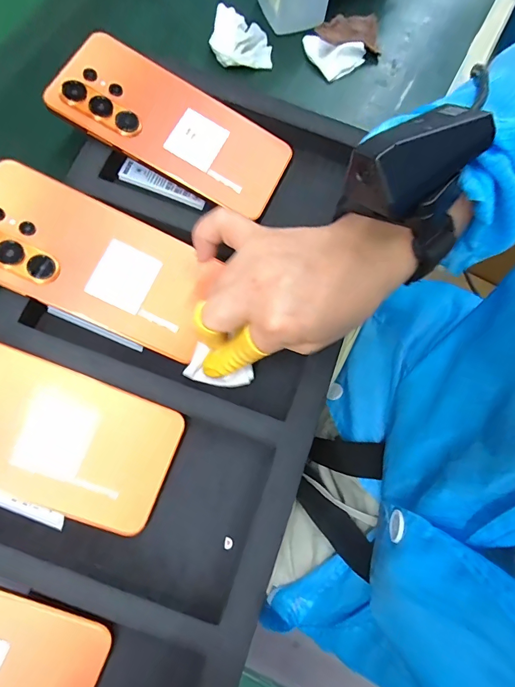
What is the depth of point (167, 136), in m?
0.29
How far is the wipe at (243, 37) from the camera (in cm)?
35.0
